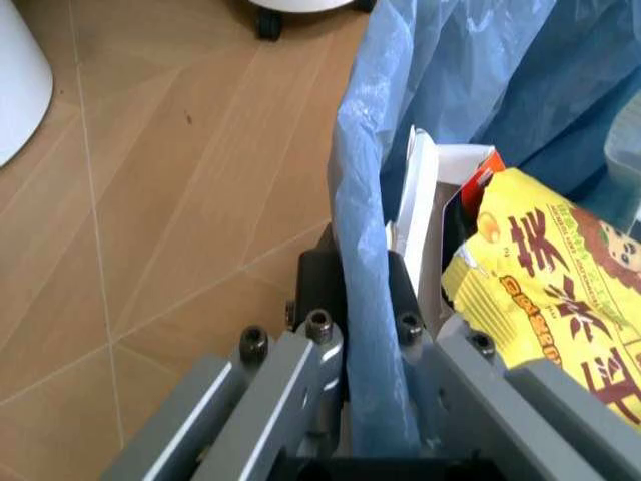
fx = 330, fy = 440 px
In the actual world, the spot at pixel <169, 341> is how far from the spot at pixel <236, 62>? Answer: 0.457 m.
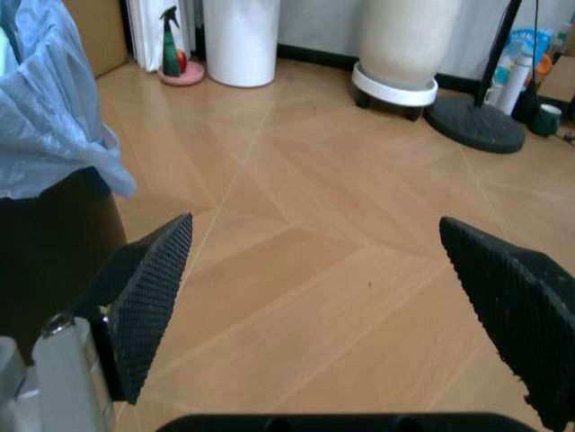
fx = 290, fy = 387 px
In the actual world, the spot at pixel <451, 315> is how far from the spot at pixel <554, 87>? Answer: 1.288 m.
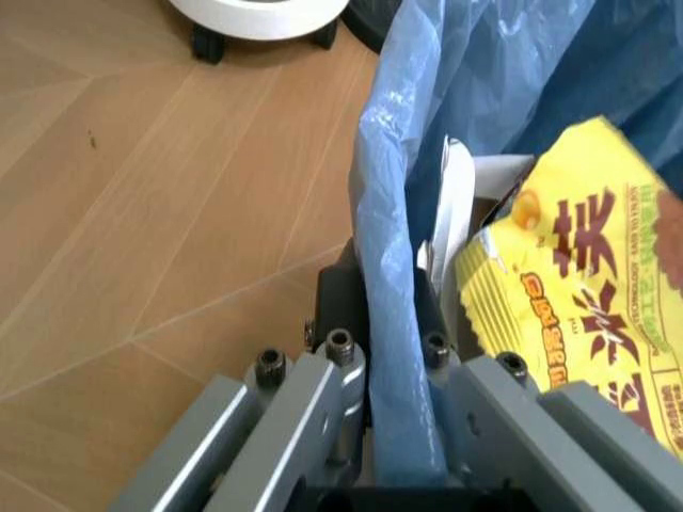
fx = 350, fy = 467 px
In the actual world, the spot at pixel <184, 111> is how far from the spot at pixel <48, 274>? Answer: 0.281 m.
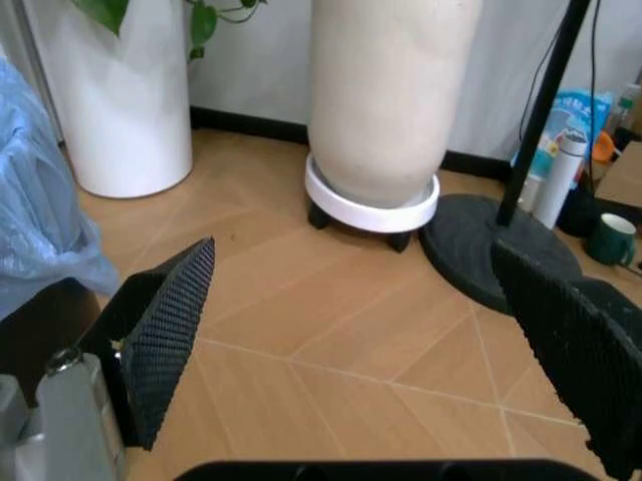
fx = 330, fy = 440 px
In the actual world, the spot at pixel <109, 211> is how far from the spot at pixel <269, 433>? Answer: 0.695 m.
